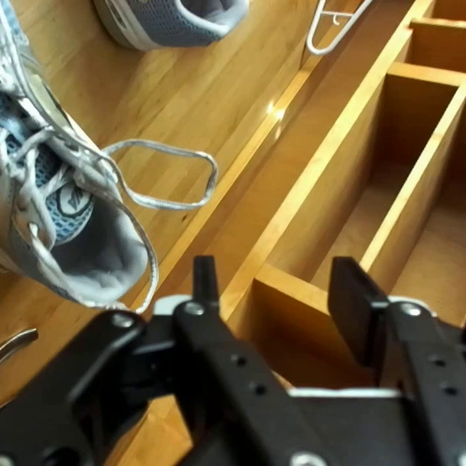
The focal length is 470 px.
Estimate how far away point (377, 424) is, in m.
0.09
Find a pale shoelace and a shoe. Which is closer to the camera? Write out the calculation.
Pale shoelace: at (94, 170), depth ≈ 24.3 cm
Shoe: at (158, 23), depth ≈ 35.2 cm
Compare the depths: 24.3 < 35.2
Closer to the camera: pale shoelace
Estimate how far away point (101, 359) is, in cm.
10.3
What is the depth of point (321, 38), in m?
0.69
